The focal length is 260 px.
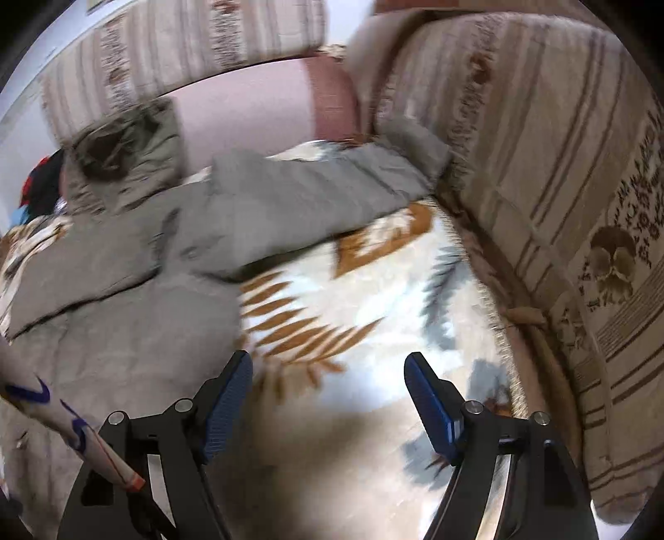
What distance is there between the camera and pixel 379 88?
1.313ft

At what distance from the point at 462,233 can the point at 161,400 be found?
0.37 metres

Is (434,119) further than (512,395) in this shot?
Yes

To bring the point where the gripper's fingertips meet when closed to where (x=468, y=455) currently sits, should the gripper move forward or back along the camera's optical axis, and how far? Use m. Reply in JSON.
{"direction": "back", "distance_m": 0.080}

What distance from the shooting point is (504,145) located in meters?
0.20

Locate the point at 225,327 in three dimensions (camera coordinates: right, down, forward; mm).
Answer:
(-85, 34, 198)

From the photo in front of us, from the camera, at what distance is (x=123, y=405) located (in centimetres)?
15.0

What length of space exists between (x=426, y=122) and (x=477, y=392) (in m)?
0.38

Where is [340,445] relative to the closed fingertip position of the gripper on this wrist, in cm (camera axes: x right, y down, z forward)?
(0.8, 8.1, 3.4)

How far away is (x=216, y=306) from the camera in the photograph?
0.708ft

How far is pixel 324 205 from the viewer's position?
0.884 feet

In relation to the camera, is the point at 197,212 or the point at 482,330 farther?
the point at 197,212

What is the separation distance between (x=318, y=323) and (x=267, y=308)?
5.4cm

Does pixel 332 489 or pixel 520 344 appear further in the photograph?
pixel 520 344

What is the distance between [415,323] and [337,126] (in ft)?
1.46

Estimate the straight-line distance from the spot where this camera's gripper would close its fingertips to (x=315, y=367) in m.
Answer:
0.09

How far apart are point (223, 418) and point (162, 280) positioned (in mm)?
228

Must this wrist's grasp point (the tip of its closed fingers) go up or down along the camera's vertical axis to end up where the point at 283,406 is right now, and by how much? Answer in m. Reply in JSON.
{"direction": "down", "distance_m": 0.059}

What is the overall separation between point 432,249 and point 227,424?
27.5cm

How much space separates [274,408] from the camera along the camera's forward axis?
0.606 feet

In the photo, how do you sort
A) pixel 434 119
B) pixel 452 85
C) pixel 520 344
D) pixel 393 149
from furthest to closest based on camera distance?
1. pixel 393 149
2. pixel 434 119
3. pixel 452 85
4. pixel 520 344

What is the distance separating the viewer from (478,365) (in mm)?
192

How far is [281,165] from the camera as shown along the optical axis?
30.2 centimetres

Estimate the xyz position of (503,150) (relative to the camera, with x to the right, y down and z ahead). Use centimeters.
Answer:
(19.5, -15.2, 20.4)

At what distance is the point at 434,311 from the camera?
0.758 feet

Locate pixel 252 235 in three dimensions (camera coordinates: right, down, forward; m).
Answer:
(-0.068, -0.046, 0.219)

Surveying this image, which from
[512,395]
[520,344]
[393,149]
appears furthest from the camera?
[393,149]
